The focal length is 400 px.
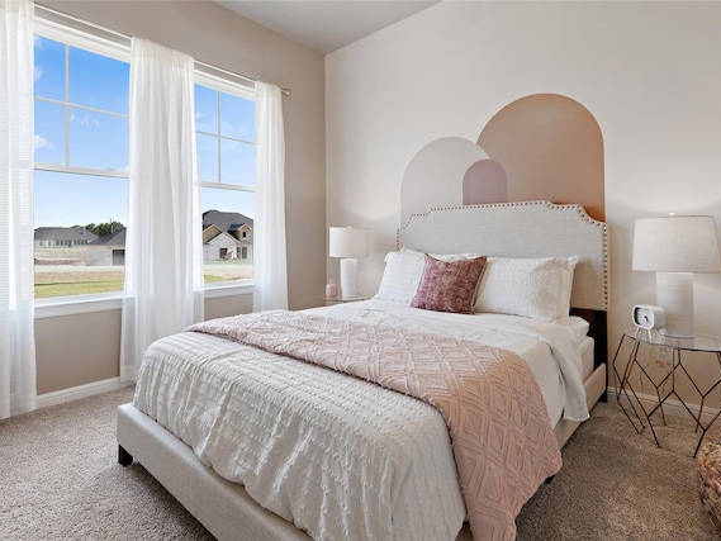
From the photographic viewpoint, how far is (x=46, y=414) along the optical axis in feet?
8.14

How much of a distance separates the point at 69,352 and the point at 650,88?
4099 mm

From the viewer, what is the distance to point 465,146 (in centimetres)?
324

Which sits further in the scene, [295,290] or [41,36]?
[295,290]

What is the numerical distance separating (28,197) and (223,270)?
5.01 feet

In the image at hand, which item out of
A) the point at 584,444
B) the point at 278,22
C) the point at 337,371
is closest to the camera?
the point at 337,371

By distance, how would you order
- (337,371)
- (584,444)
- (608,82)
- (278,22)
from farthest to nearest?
(278,22)
(608,82)
(584,444)
(337,371)

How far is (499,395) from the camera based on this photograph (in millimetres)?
1324

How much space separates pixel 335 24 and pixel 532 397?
3.59 m

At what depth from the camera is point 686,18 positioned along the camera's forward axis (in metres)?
2.30

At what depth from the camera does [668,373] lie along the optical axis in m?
2.45

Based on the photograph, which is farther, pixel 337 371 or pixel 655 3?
pixel 655 3

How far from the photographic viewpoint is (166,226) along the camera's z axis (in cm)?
302

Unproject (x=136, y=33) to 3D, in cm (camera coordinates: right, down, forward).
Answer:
(-162, -171, 291)

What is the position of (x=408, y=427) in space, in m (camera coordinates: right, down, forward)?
(0.13, 0.41, 1.05)

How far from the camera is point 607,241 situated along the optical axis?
257cm

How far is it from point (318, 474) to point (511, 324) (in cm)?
141

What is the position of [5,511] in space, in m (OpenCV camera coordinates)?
(-1.42, 0.96, 1.61)

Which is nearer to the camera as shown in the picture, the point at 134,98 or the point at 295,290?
the point at 134,98

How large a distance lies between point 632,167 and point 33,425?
3943 millimetres

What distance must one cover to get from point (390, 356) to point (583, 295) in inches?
70.6

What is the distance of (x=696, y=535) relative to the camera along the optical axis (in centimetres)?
143

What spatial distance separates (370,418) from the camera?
108 centimetres
